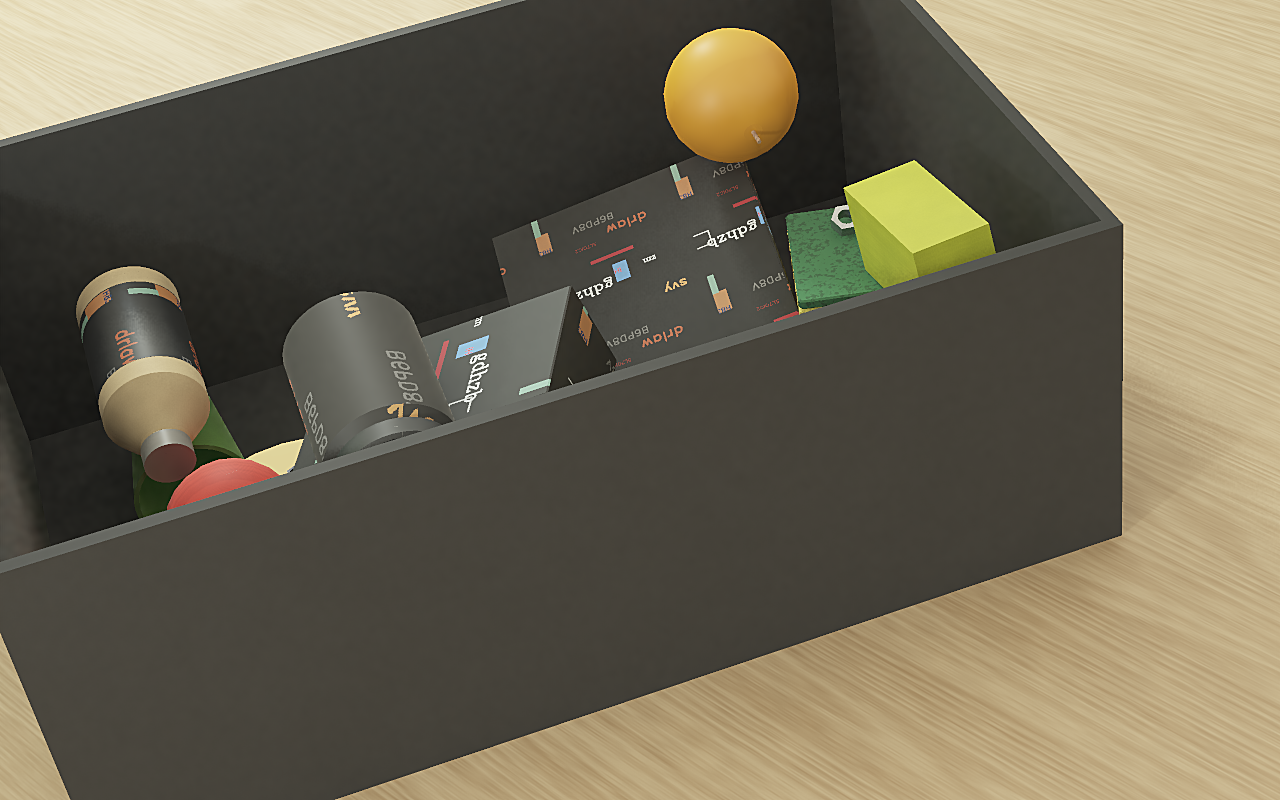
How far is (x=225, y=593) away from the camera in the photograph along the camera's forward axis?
116.5cm

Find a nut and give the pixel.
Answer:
[839,225]

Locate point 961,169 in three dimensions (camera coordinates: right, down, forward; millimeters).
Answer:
(192, -138, 1404)

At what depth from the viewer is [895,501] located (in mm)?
1278

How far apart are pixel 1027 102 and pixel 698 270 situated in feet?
1.347

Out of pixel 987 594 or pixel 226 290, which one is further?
pixel 226 290

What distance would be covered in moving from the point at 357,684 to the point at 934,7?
0.847 metres

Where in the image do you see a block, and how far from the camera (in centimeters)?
(913,225), 127.0 centimeters

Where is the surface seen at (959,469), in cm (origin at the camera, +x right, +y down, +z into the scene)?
(17.4, 3.8, 128.0)

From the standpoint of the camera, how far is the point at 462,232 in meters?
1.562

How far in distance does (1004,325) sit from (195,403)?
47.5 centimetres

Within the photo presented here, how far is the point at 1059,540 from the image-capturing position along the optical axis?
1.339 meters

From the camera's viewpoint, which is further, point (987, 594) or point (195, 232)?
point (195, 232)

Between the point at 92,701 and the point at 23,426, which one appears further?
the point at 23,426

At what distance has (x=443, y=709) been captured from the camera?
1.259 meters

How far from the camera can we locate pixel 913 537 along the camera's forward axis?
1299mm

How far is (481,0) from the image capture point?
6.345ft

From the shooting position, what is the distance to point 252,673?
1.201 meters

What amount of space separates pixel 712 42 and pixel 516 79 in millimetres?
161
